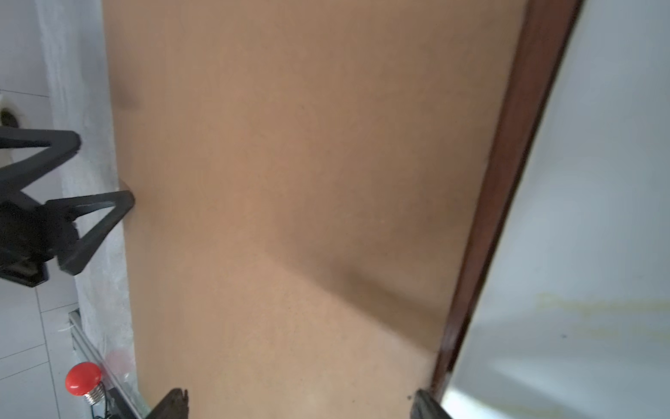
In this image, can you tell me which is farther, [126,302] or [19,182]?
[126,302]

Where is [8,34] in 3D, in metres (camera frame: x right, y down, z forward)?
(-0.472, -0.239, 0.392)

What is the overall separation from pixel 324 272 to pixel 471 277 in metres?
0.06

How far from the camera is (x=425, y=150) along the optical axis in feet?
0.33

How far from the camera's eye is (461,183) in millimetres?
98

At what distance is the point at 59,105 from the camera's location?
1.174 feet

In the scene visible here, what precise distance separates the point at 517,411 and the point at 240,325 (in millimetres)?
140

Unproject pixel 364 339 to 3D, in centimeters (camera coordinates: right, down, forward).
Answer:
(1.2, 5.4, 12.4)

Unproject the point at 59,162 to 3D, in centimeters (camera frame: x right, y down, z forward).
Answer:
(-19.5, -3.1, 18.6)

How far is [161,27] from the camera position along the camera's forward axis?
0.624 feet

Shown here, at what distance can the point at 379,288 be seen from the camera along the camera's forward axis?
11.7 cm

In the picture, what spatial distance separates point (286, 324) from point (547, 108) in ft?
0.43

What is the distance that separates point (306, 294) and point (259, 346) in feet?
0.18

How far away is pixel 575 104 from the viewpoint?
8.2 cm

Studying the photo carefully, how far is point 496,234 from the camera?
0.09 m

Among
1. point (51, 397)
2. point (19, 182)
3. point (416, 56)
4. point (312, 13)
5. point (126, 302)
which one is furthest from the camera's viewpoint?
point (51, 397)

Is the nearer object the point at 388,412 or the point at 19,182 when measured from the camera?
the point at 388,412

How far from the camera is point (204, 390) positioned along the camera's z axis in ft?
0.69

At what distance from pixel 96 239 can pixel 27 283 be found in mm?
64

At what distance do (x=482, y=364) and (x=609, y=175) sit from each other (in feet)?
0.21

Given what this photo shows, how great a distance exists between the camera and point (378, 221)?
114 mm

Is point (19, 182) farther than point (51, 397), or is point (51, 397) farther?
point (51, 397)

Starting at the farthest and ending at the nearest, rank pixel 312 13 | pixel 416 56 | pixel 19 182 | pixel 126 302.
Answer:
pixel 126 302 > pixel 19 182 > pixel 312 13 > pixel 416 56
